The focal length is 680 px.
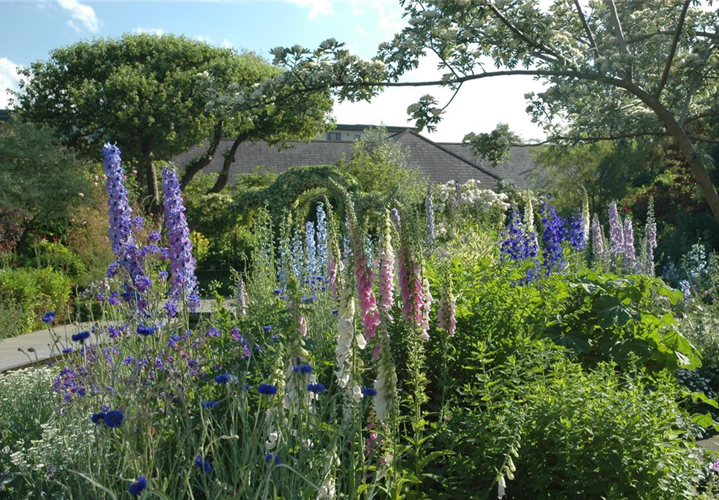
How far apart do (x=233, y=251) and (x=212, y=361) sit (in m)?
17.6

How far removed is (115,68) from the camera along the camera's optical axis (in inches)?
902

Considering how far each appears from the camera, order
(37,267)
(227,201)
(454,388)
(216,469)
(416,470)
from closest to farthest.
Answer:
(216,469) < (416,470) < (454,388) < (37,267) < (227,201)

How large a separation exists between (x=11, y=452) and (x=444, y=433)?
2.20 metres

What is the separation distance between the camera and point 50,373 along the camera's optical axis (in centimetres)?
464

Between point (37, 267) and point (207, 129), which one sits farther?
point (207, 129)

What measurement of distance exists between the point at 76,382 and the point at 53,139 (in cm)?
1807

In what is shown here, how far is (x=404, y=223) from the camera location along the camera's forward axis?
335 cm

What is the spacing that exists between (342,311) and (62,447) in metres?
1.36

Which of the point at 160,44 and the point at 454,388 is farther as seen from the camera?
the point at 160,44

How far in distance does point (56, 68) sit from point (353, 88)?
21288 millimetres

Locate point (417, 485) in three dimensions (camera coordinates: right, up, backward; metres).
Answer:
(0.26, -1.04, -3.00)

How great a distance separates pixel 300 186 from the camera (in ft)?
55.8

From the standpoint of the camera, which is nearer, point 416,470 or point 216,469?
point 216,469

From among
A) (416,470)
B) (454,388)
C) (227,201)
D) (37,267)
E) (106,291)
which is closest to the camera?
(416,470)

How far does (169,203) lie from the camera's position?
4578 mm

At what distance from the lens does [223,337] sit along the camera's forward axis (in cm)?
454

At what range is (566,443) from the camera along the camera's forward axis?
292 cm

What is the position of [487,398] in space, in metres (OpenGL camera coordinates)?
(0.57, -0.67, -3.05)

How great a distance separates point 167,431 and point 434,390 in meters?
1.56

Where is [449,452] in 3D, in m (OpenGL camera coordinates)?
(0.38, -0.86, -2.90)

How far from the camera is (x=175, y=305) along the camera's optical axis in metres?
4.19

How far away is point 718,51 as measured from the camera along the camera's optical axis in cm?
590
